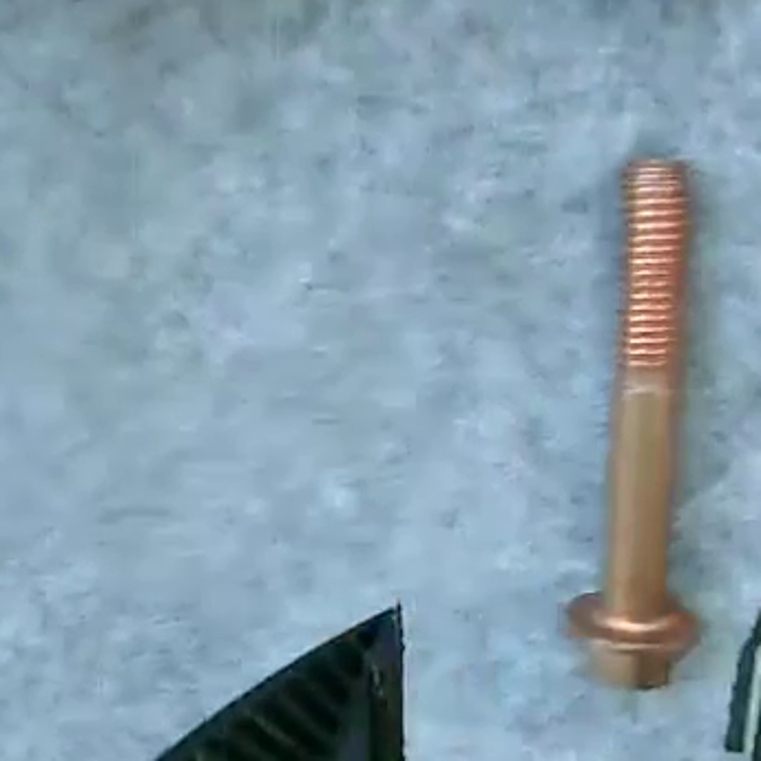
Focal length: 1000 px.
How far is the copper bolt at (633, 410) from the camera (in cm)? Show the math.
Physical size ≈ 7.5 cm
Endpoints: (633, 162), (633, 686)
Size in the image = 686 − 162 = 524 px
Depth = focal length × physical size ÷ size in the image = 1000 × 7.5 ÷ 524 = 14.3 cm
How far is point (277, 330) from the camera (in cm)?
14.5
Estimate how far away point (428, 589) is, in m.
0.16
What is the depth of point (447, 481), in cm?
15.0
